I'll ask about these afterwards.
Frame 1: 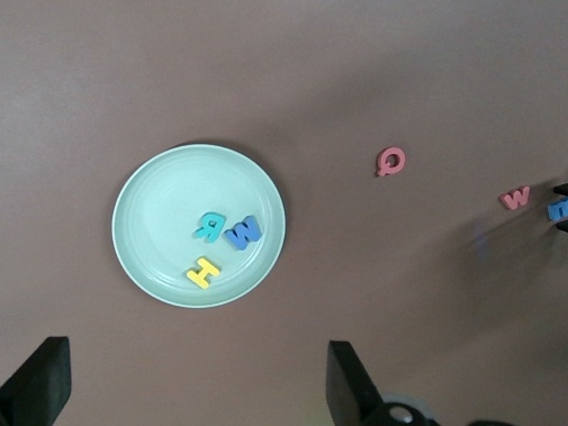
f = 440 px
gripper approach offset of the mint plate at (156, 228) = 0.356 m.
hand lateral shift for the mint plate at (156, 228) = 0.074 m to the left.
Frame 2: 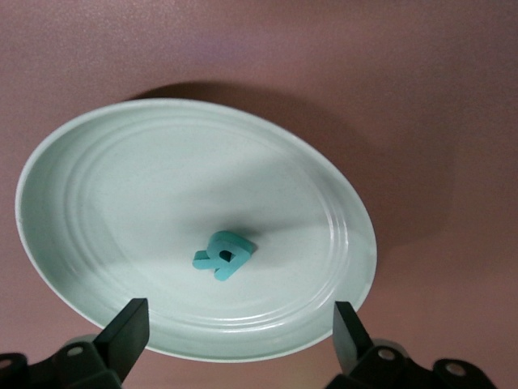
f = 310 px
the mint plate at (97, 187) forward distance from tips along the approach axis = 0.019 m.
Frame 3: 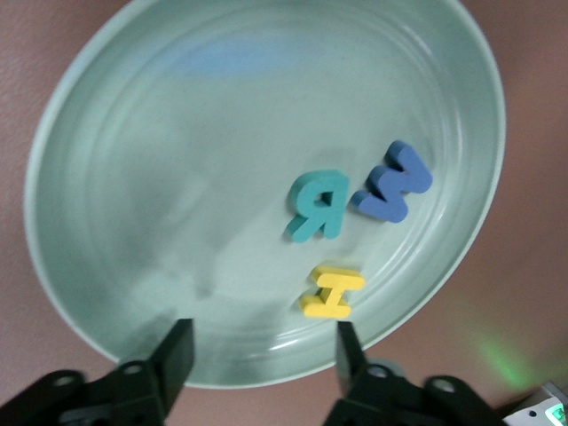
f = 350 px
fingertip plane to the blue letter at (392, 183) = 0.009 m.
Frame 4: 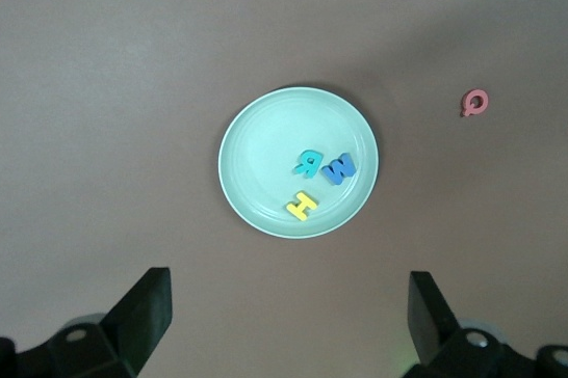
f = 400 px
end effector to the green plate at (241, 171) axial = 0.352 m.
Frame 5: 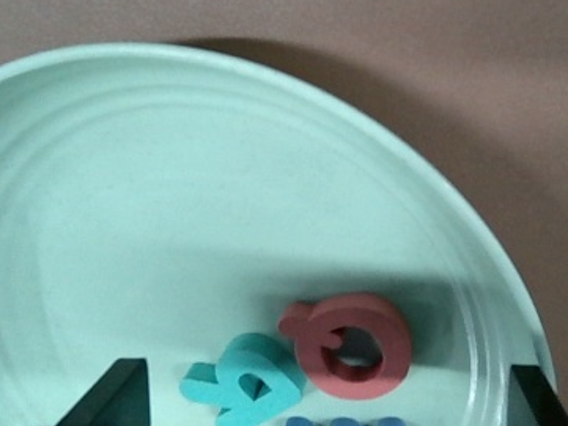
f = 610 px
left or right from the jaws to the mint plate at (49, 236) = Left.
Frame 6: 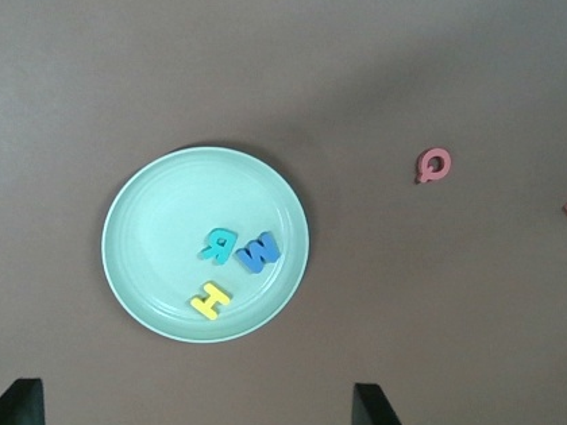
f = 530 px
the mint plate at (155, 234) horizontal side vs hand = Left.
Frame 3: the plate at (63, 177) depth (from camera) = 0.116 m.
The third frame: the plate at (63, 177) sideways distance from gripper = 0.065 m to the left.
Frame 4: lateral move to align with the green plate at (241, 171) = 0.087 m to the left.
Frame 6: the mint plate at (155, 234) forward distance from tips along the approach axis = 0.355 m.
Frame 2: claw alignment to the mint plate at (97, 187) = 0.083 m to the left and 0.067 m up.
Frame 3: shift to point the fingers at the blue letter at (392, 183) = 0.062 m to the right and 0.078 m up.
